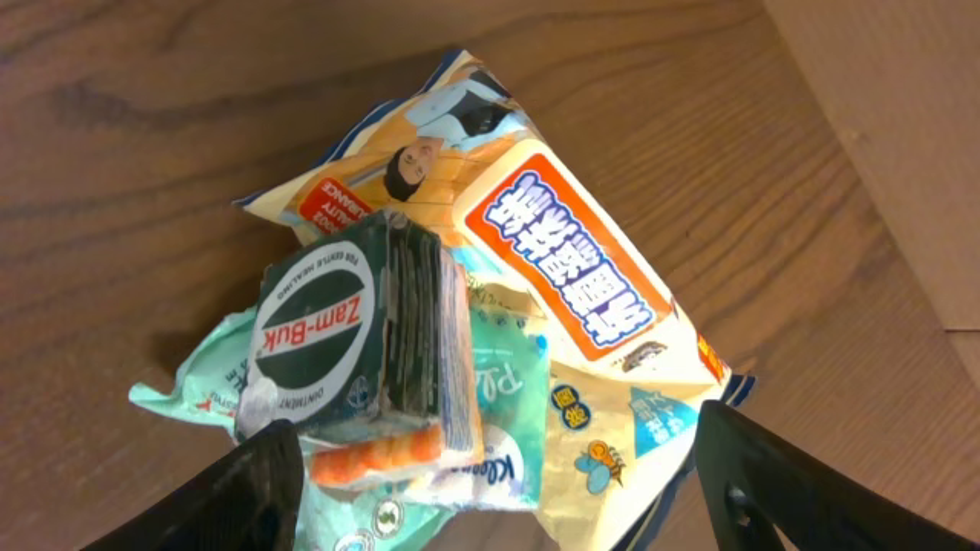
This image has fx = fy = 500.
how far to strafe and how far to raise or lower to aim at the packet near (365, 519)
Answer in centimetres. Tell me briefly.
4.2 centimetres left and 7.9 centimetres down.
Would a 3 centimetres advance of the TCP along its approach vector fall short of the packet near (365, 519)?
Yes.
